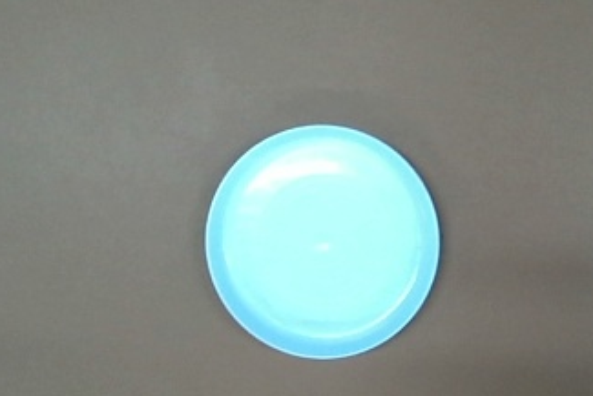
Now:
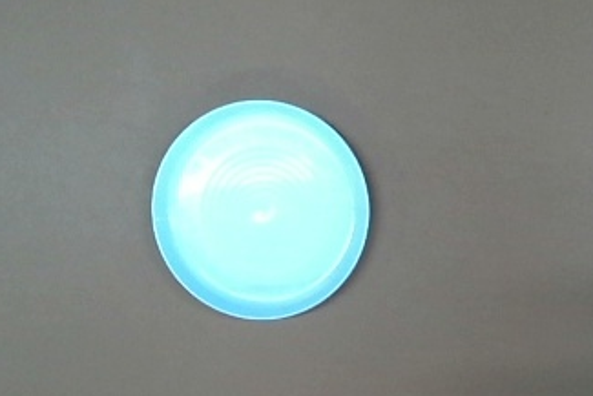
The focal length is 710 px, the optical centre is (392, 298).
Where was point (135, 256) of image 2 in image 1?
[182, 276]
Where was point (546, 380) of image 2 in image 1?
out of view
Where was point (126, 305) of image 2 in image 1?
[168, 326]
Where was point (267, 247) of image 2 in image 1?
[324, 280]
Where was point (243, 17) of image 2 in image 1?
[321, 32]
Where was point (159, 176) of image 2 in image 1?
[218, 195]
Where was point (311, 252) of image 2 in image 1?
[370, 289]
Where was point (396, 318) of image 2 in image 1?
[453, 365]
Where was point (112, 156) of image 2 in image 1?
[166, 167]
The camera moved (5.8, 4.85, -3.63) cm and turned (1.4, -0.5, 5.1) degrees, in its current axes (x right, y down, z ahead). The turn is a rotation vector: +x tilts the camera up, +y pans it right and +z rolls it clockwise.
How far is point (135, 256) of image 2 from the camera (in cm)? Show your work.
Same point in image 1: (182, 276)
Lens distortion: small
With the camera's turn undone = (182, 276) rotated by (-1.4, 0.5, -5.1) degrees = (188, 312)
Shift in y = 312 − 256 = 56 px
Pixels from centre = 312 − 298 = 14 px
Depth = (focal length × move down − pixels from centre × move ahead) / shift = (710 × 4.85 − 14 × (-3.63)) / 56 = (3443.5 − (-50.82)) / 56 = 3494.32 / 56 = 62.4 cm
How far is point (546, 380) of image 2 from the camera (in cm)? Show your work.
Same point in image 1: out of view, so can't triangulate
Estimated depth ≈ 63.5 cm
